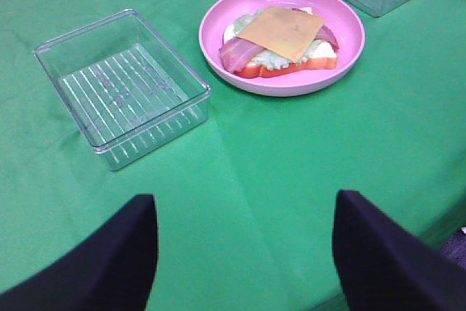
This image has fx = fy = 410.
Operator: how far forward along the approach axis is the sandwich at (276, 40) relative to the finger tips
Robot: 40.3 centimeters.
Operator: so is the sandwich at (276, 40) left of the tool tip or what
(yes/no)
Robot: No.
